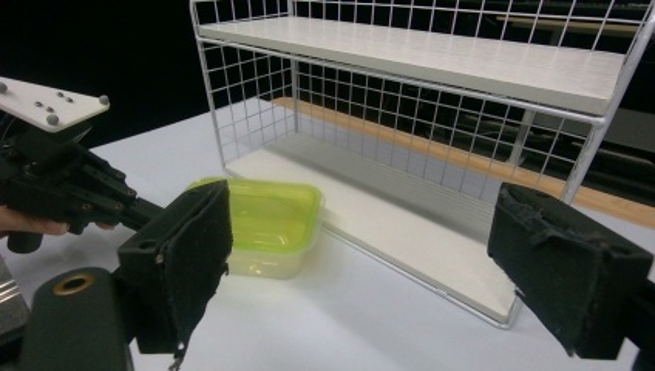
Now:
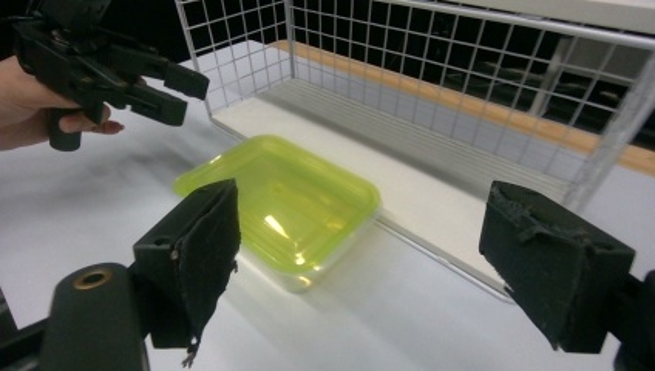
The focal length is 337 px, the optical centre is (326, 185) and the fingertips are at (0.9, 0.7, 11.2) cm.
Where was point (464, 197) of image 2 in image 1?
[458, 237]
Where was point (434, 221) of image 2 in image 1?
[433, 258]
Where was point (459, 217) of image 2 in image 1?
[455, 255]
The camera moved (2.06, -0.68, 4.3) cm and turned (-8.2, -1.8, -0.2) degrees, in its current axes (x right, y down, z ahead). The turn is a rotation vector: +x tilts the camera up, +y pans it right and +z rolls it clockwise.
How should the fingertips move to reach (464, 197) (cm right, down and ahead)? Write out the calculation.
Same point in image 1: (458, 237)
Lens distortion: small
Without the rotation = (458, 237) rotated by (8.2, 1.8, 0.2) degrees = (469, 189)
Shift in y = 189 - 197 = -8 px, too small to triangulate
Depth: about 31.6 cm
Right of the camera = (x - centre x) * depth / focal length = (464 - 326) * 31.6 / 337 = 12.9 cm
Down from the camera = (y - centre y) * depth / focal length = (197 - 185) * 31.6 / 337 = 1.1 cm
From the fingertips = (right, down, depth) - fingertips = (12.9, 1.1, 31.6) - (0.9, 0.7, 11.2) = (12.0, 0.4, 20.4) cm
Would the fingertips close on that exact spot? no
